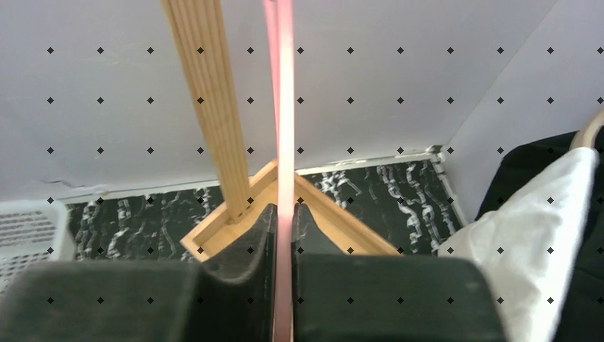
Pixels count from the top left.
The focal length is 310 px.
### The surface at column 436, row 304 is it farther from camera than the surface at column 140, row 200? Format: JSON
{"result": false}

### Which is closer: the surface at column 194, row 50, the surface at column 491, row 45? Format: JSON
{"result": "surface at column 194, row 50"}

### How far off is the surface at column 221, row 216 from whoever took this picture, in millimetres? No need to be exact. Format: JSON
{"result_mm": 556}

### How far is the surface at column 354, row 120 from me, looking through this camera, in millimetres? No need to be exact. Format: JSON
{"result_mm": 592}

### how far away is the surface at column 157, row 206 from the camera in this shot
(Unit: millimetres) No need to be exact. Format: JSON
{"result_mm": 605}

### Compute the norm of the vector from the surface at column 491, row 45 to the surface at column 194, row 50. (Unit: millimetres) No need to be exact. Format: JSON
{"result_mm": 478}

